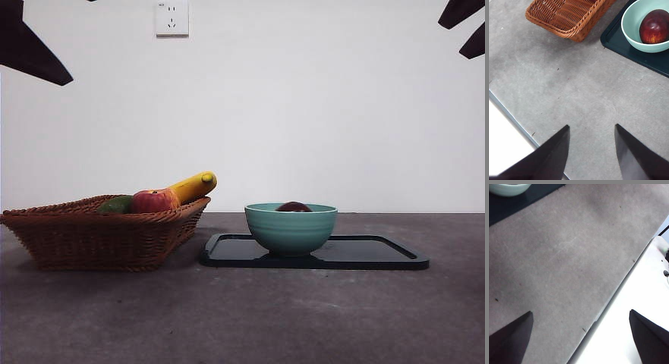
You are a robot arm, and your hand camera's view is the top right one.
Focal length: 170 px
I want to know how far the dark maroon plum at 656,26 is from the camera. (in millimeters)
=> Looks like 288 millimeters.
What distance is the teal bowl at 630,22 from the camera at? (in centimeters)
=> The depth is 33.5 centimeters.
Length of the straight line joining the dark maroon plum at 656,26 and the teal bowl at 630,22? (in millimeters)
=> Best guess: 62 millimeters.
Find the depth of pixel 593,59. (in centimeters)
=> I'd say 38.6 centimeters.
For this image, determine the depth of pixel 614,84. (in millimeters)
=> The camera is 340 millimeters from pixel 614,84.
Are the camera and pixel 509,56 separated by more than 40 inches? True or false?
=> False
